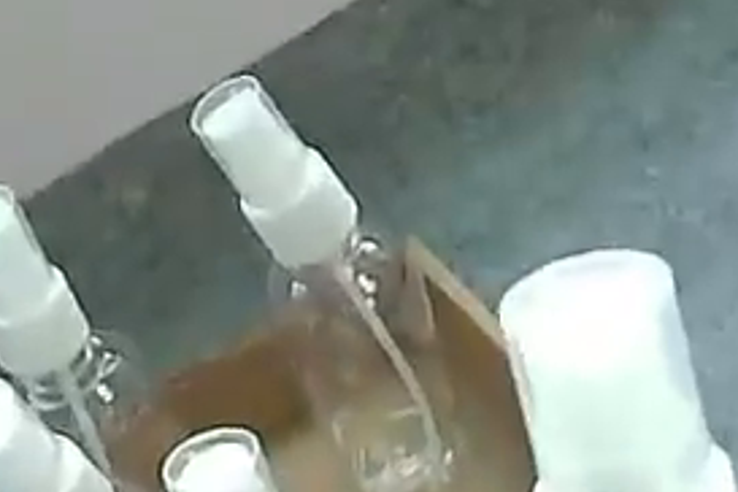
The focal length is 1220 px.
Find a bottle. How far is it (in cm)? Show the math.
Pixel: (355, 304)
Opposite edges: (282, 306), (402, 256)
Size in pixels = √((402 − 282)² + (306 − 256)²) = 130 px
Real size ≈ 3.5 cm
Depth = focal length × real size ÷ size in pixels = 1220 × 3.5 ÷ 130 = 32.8 cm
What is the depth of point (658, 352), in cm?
12.4
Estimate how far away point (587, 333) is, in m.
0.12
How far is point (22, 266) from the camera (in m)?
0.27
